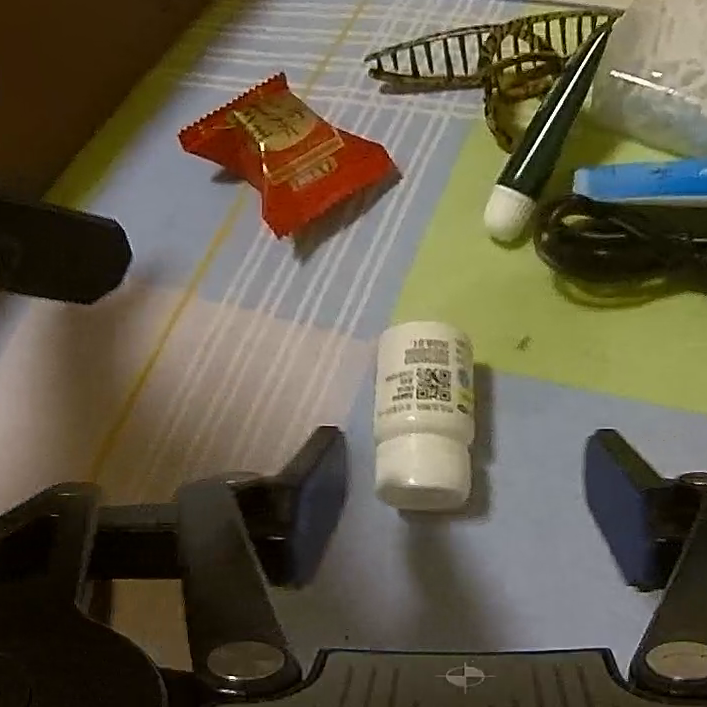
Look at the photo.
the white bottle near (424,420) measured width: 2.7 centimetres.
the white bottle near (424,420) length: 5.2 centimetres.
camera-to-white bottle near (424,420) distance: 18.8 centimetres.
